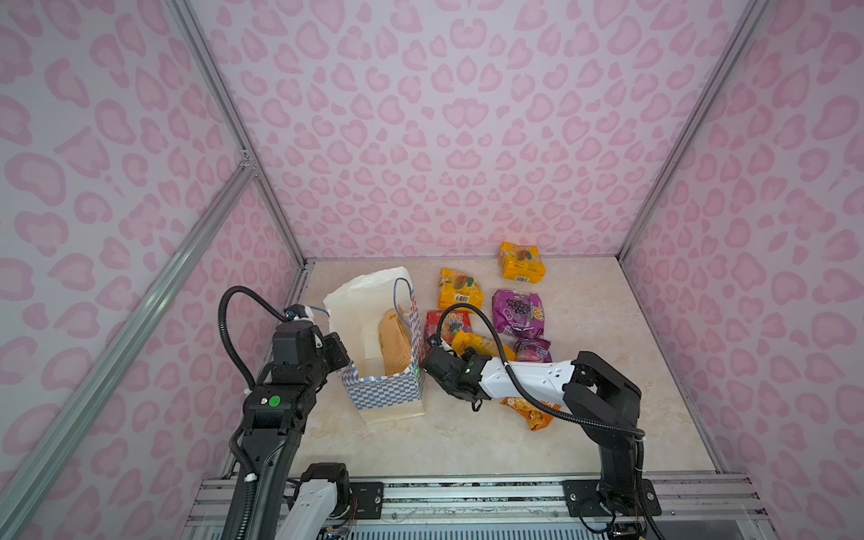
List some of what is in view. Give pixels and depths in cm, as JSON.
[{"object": "yellow snack bag", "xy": [517, 262], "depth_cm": 110.7}, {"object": "purple snack bag", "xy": [518, 314], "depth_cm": 99.9}, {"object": "aluminium frame post", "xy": [756, 9], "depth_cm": 70.0}, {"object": "aluminium frame rail", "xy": [183, 12], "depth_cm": 68.4}, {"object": "aluminium diagonal frame bar", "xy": [113, 366], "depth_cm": 53.2}, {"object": "aluminium base rail", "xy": [545, 507], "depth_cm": 74.5}]
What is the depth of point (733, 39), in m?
0.750
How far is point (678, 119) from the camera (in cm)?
89.3
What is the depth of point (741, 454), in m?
0.801
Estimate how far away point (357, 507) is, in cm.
73.3
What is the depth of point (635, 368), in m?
0.960
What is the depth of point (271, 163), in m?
0.970
